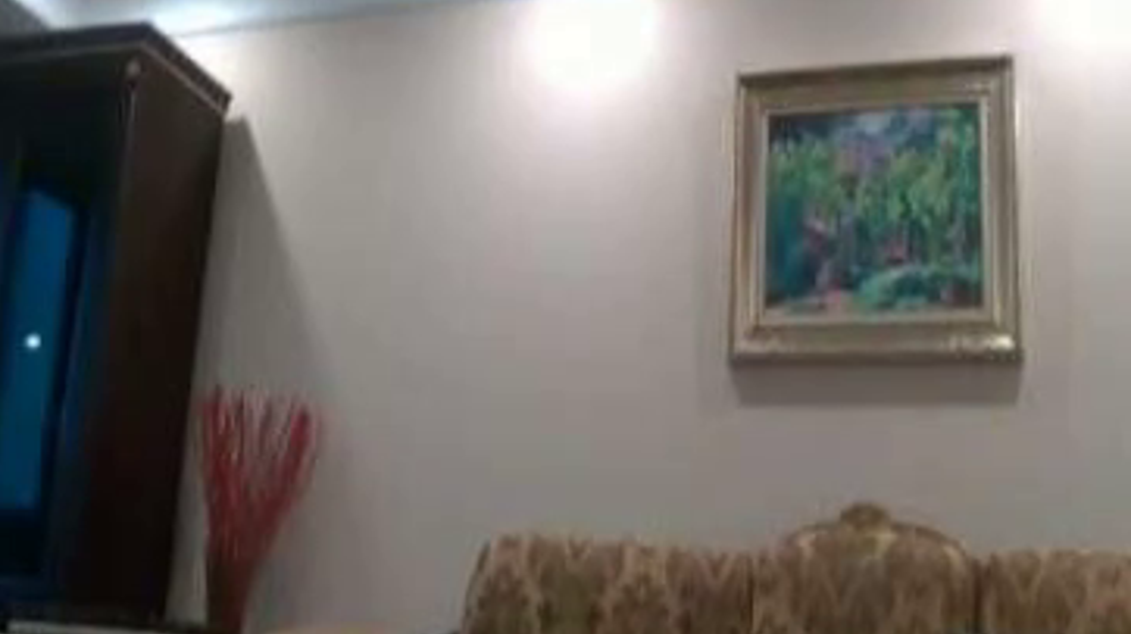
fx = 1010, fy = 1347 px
Is the breadth of the framed painting smaller than 1 m? (Y/N)
Y
Camera-to-framed painting range? I need it in meters. Answer in a sentence.
The framed painting has a depth from the camera of 2.78 m.
